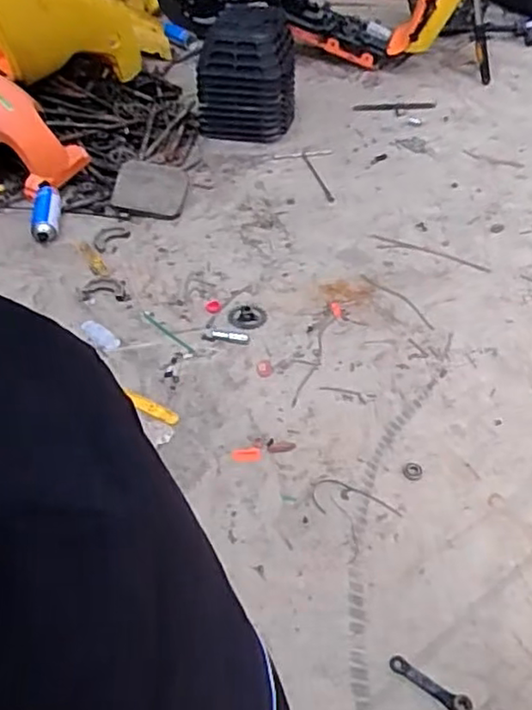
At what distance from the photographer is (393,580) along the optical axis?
41.09 inches

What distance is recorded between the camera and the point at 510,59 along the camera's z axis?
247.5cm

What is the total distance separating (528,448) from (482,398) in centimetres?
13.9

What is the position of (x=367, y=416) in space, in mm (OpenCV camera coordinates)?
(199, 121, 1282)

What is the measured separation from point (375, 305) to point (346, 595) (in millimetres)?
693

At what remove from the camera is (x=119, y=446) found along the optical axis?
20.9 cm

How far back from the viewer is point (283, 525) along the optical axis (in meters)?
1.113

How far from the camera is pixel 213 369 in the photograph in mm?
1346

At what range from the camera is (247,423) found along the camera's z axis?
4.102ft

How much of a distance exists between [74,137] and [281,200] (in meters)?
0.594

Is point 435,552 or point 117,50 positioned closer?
point 435,552

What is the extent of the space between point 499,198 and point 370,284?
1.834 ft

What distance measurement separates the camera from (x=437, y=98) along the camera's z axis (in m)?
2.246

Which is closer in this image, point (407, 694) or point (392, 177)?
point (407, 694)

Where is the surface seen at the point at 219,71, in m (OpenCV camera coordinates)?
(-0.129, -0.793, 1.862)

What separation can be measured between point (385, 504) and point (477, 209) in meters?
0.990

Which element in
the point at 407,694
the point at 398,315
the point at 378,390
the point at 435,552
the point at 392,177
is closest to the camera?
the point at 407,694

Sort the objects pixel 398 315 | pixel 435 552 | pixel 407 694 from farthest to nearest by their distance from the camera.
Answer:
pixel 398 315 > pixel 435 552 > pixel 407 694

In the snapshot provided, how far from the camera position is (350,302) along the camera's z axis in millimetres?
1502

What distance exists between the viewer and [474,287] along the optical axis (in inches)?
61.34

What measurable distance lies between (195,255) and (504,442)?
836 millimetres

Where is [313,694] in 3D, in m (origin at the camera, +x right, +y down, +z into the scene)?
(0.066, 0.475, 0.916)

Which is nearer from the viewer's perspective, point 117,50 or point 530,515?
point 530,515
